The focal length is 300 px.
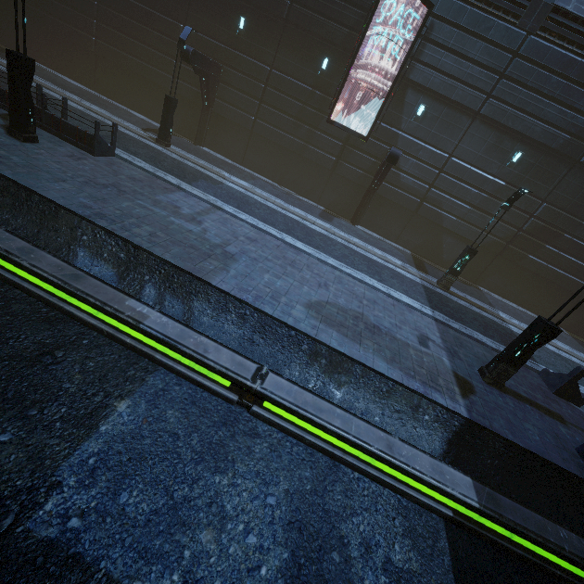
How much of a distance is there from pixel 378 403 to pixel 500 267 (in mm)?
17172

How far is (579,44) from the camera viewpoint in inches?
577

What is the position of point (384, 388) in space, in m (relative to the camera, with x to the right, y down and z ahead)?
(2.34, 2.47, 7.54)

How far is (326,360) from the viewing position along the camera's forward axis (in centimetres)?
760

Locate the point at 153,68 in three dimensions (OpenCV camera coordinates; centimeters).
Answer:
(-914, -1474, 1957)

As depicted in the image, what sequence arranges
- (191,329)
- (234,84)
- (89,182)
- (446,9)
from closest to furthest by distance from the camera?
(191,329), (89,182), (446,9), (234,84)

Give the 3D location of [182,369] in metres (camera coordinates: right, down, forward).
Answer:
(-2.33, 1.64, 6.29)

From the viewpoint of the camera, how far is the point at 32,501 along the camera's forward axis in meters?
3.93

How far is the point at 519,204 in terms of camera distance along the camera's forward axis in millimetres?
17604

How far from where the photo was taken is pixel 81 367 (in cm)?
566

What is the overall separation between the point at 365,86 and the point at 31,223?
16.6 meters

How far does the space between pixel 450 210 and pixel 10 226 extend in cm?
2068

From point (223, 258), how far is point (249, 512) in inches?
253

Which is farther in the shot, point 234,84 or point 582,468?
point 234,84

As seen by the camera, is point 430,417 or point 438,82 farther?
point 438,82

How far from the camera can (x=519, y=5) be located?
48.5 ft

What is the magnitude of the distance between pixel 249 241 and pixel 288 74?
13655 mm

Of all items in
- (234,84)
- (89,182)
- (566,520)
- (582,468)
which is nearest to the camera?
(566,520)

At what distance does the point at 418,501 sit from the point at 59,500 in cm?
631

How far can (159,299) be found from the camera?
7575mm

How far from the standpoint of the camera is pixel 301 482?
219 inches

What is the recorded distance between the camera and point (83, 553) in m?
3.73

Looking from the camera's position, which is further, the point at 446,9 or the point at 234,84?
the point at 234,84
